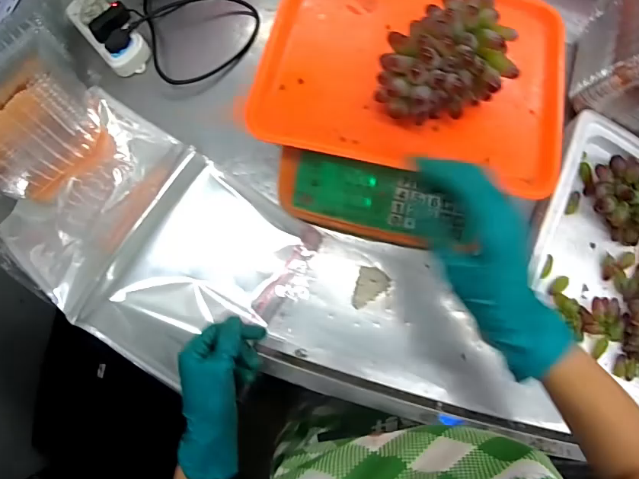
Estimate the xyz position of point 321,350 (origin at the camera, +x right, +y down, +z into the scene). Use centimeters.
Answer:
(0.2, 12.3, 50.9)

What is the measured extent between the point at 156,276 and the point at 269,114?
0.746 feet

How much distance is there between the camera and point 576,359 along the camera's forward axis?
0.282 metres

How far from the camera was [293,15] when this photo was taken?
1.428 ft

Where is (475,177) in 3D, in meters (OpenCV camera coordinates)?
(0.100, -0.040, 0.287)

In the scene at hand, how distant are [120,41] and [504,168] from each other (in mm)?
487

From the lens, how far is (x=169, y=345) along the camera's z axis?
50.5cm

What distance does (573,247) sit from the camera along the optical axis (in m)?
0.486

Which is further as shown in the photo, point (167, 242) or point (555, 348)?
point (167, 242)

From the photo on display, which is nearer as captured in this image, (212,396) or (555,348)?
(555,348)

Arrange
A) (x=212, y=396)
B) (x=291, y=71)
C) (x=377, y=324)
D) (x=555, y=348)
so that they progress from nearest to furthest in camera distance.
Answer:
(x=555, y=348) → (x=212, y=396) → (x=291, y=71) → (x=377, y=324)

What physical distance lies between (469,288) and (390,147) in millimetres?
170

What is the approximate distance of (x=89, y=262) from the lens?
50.5 cm

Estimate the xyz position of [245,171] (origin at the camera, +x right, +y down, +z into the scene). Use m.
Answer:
(-0.087, -0.080, 0.540)

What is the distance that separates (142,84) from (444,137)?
40.6 cm

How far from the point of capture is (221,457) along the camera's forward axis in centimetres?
35.9

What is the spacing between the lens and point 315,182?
18.51 inches

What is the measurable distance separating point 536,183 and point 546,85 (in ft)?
0.349

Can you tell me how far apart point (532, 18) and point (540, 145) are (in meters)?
0.148

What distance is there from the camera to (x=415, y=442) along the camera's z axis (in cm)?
25.8

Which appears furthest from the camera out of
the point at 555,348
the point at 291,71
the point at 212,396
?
the point at 291,71

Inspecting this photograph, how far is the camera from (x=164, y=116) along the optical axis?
1.833ft

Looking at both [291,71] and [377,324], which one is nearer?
[291,71]
